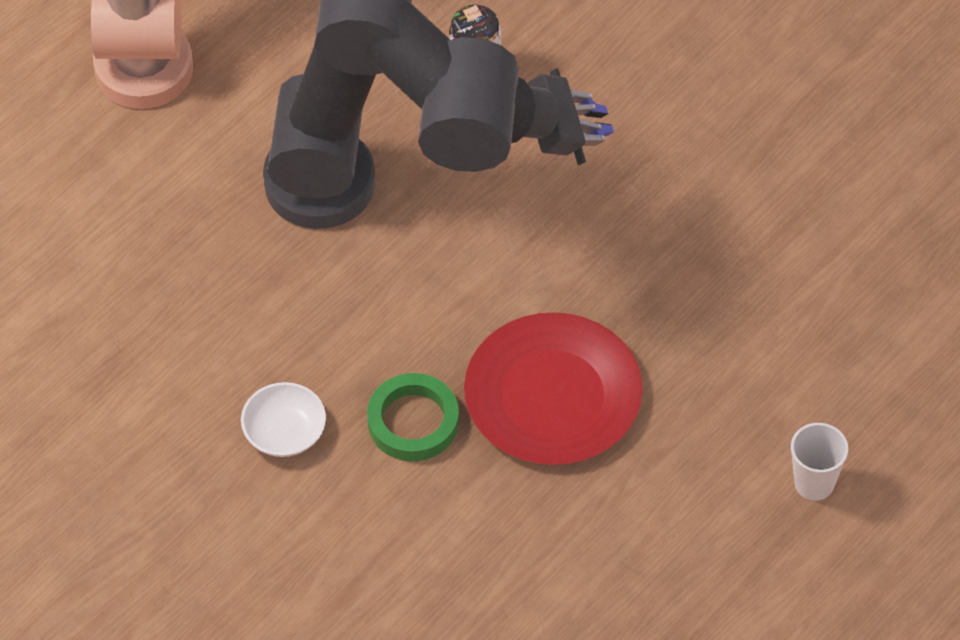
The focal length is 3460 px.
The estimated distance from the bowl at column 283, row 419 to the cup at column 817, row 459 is 0.64 meters.
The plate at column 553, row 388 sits 4.17 meters from the camera.
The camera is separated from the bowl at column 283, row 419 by 4.15 meters.
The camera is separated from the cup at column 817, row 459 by 4.10 meters.
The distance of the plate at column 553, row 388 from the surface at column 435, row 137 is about 0.39 meters.
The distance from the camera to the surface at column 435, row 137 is 3.95 meters.
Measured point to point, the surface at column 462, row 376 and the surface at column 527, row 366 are 0.08 meters apart.
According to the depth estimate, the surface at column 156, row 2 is 4.31 meters from the camera.
